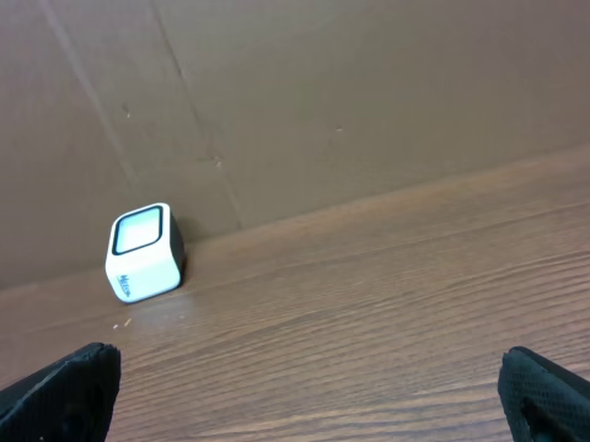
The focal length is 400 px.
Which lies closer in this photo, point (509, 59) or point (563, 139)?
point (509, 59)

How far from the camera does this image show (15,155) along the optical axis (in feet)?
2.111

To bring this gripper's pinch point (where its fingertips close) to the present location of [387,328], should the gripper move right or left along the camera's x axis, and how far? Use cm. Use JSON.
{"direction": "right", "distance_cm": 8.1}

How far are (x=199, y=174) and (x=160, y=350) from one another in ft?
0.949

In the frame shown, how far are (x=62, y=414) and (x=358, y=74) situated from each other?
1.778 feet

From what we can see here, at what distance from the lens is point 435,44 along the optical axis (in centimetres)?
52.0

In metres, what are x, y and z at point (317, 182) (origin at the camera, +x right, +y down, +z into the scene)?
(0.036, -0.060, 0.620)

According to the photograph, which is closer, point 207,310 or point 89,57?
point 207,310

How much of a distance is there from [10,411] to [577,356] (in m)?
0.331

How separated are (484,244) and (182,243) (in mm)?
428

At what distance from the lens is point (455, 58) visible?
525mm

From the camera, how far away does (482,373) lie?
28.8 cm

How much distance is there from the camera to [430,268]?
416mm

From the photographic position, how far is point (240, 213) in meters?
0.655

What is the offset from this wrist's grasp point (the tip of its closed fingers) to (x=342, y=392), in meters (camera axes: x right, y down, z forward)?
(0.034, 0.101, 0.218)

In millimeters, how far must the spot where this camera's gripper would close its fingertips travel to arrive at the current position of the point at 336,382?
250

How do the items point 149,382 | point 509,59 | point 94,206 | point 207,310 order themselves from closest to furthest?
point 149,382, point 207,310, point 509,59, point 94,206

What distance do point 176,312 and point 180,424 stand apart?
175 mm

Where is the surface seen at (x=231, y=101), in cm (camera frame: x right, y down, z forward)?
(-9.0, -17.2, 57.6)

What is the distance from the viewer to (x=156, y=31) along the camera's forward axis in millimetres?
543

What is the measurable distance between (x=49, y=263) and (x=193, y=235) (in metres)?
0.281

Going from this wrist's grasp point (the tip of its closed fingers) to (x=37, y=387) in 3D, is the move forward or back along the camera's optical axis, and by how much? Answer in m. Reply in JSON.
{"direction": "back", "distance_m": 0.024}

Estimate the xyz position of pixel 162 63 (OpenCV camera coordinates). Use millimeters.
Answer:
(-183, -221, 561)

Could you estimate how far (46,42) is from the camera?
0.563 m

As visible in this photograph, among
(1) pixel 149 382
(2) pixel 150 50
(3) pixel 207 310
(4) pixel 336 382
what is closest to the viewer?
(4) pixel 336 382

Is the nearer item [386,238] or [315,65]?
[386,238]

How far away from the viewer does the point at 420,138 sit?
576 millimetres
